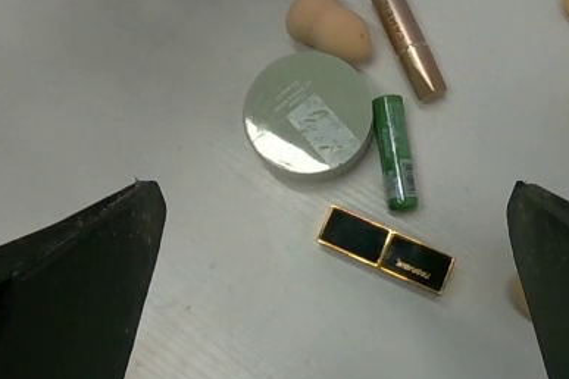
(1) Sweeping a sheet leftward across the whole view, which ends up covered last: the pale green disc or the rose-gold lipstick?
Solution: The pale green disc
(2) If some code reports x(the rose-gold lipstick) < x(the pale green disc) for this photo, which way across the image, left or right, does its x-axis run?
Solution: Left
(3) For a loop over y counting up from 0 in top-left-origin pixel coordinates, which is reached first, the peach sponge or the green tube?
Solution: The peach sponge
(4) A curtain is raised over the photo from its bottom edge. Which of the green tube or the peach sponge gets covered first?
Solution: The green tube
